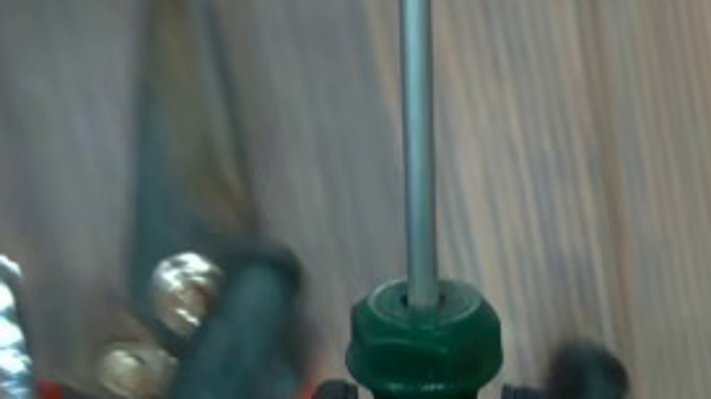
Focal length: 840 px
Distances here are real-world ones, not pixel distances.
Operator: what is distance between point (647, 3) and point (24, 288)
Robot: 127 millimeters
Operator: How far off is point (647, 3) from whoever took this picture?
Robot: 150 millimeters
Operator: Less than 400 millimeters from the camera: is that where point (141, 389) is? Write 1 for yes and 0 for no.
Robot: 1
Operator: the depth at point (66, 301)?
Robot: 164 millimeters
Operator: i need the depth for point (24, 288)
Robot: 164 millimeters
